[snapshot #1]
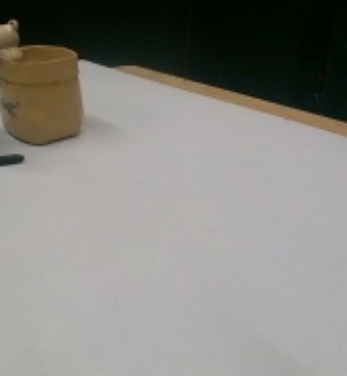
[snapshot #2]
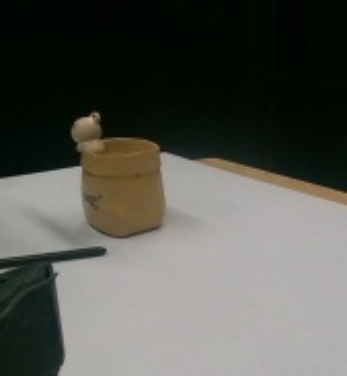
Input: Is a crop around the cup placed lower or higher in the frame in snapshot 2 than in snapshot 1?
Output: Lower.
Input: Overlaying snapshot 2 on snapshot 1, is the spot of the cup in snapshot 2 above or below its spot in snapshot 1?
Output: Below.
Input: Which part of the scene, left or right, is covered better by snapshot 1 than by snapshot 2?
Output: Right.
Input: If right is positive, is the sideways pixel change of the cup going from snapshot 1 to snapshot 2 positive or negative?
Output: Positive.
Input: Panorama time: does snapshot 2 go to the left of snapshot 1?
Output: Yes.
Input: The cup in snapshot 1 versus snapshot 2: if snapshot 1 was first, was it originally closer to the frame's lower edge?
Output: No.
